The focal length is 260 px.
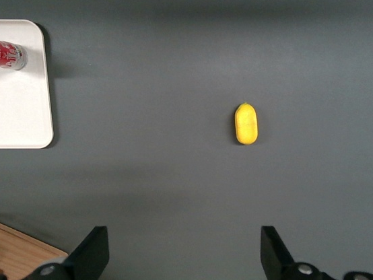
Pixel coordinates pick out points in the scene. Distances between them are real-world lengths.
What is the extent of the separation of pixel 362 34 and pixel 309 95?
0.166 meters

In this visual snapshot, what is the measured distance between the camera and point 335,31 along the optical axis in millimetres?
532

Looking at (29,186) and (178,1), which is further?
(29,186)

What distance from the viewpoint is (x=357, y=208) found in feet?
1.969

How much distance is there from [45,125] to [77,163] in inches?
4.20

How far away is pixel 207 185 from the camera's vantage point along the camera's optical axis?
0.596m

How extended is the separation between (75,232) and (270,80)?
0.569 m

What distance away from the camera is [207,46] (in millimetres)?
543

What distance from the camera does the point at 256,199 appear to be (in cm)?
60.0

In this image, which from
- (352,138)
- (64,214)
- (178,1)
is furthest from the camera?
(64,214)

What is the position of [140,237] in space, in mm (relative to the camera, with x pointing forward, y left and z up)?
(621, 110, -233)

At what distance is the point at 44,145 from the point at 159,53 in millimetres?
325

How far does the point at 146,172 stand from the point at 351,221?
50.6 centimetres

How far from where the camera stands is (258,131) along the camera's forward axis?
0.572m

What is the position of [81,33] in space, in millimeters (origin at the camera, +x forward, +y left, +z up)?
(543, 215, 220)

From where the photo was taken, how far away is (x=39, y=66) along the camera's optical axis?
0.556m

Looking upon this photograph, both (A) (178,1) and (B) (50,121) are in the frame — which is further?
(B) (50,121)

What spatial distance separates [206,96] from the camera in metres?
0.561

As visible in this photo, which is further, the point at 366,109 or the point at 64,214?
the point at 64,214

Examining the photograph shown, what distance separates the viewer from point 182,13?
532 mm

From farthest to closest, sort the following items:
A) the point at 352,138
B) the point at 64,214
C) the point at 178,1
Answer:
1. the point at 64,214
2. the point at 352,138
3. the point at 178,1

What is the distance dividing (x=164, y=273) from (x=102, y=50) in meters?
0.538

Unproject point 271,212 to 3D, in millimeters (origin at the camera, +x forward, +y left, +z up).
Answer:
(605, -201, -172)
